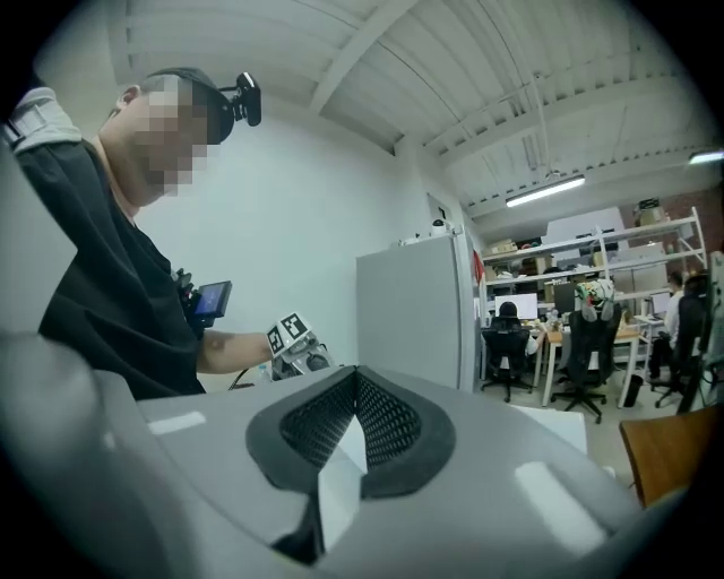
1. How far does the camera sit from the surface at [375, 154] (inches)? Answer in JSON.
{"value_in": 51.1}
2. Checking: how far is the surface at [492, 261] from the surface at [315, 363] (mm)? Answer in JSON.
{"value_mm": 3118}
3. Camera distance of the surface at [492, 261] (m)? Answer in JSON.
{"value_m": 2.409}
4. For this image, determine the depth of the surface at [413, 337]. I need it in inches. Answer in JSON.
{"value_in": 26.0}
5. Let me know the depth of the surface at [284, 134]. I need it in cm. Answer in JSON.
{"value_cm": 82.7}
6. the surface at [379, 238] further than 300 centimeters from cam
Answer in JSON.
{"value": false}
